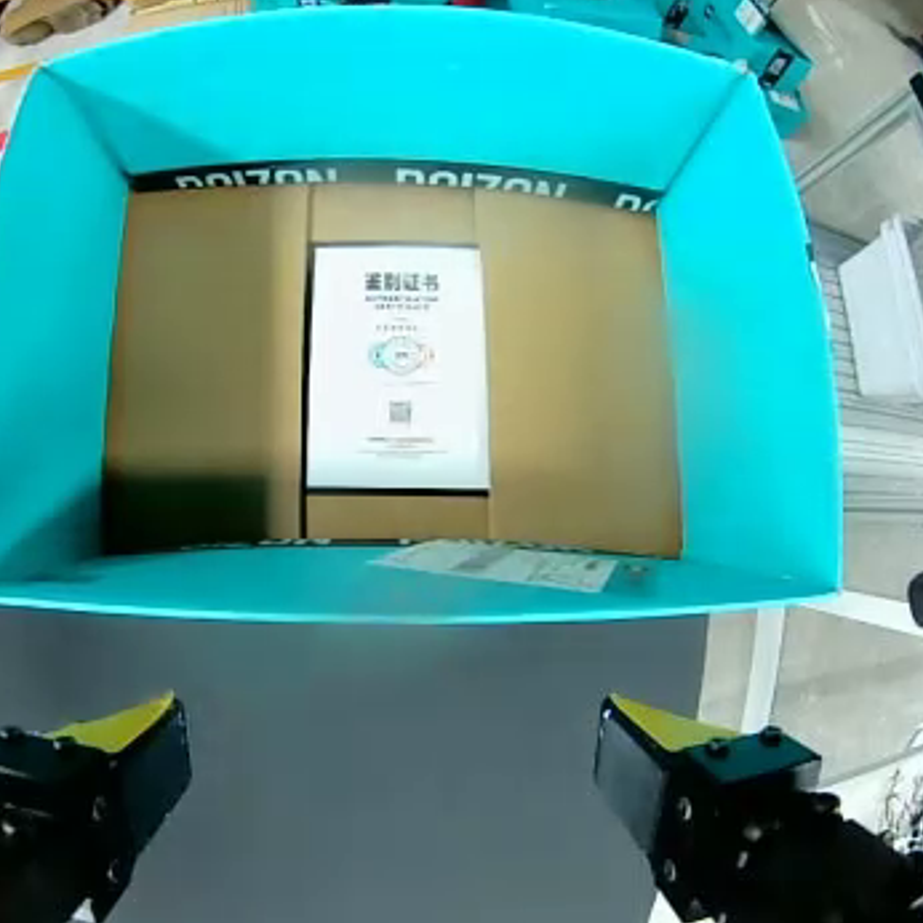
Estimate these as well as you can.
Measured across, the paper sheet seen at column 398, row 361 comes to 113 mm.
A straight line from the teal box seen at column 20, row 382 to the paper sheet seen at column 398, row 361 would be 226 mm long.
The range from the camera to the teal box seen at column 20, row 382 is 237 mm.
